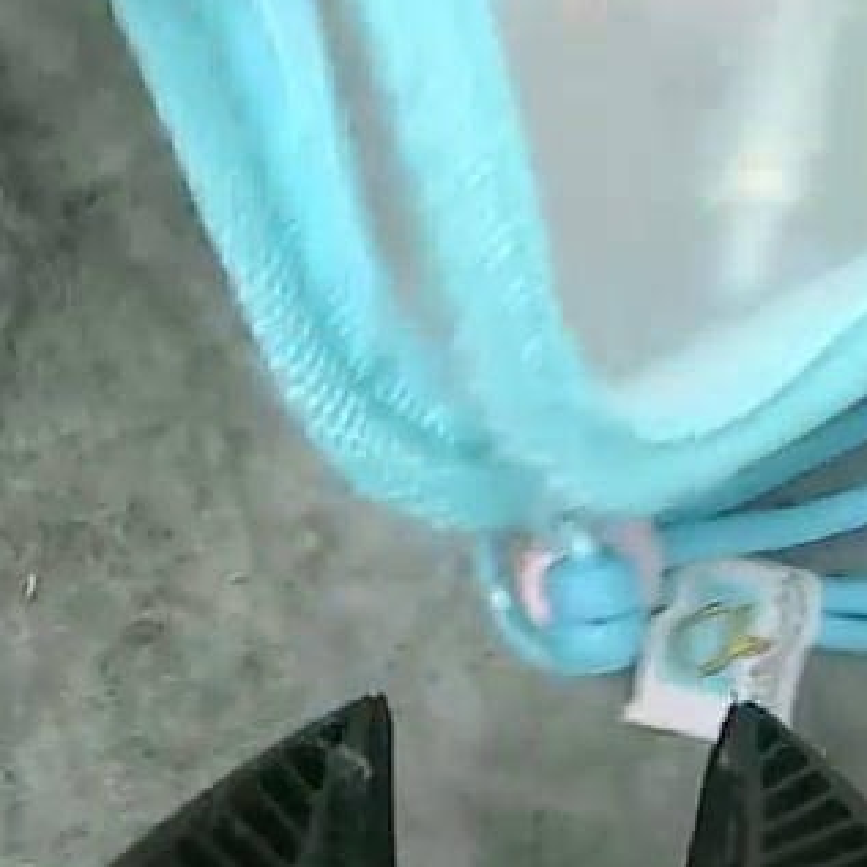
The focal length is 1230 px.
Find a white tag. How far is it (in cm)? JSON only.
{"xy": [734, 635], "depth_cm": 19.3}
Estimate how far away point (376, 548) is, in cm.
18.1
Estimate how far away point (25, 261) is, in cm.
17.2
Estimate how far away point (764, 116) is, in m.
0.192
